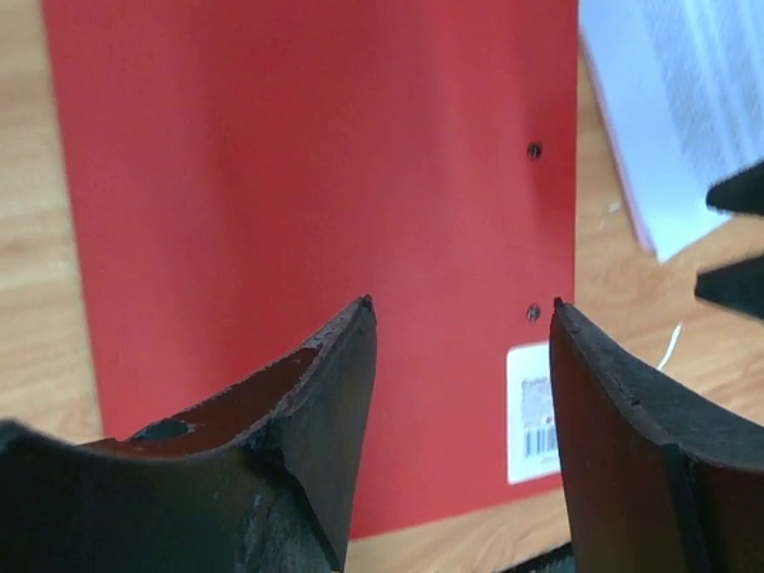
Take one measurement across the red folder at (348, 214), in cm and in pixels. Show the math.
True size ~ 24.5 cm
Opposite edges: (72, 212), (572, 217)
Size in pixels = sqrt((572 - 72)**2 + (217 - 212)**2) = 500 px
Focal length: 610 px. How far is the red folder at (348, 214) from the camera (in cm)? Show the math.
Depth = focal length * true size / size in pixels = 610 * 24.5 / 500 = 29.9 cm
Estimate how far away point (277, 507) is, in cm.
6.7
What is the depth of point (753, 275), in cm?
23.8
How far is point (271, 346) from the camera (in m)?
0.296
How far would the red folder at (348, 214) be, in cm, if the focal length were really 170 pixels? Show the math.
Depth = focal length * true size / size in pixels = 170 * 24.5 / 500 = 8.3 cm
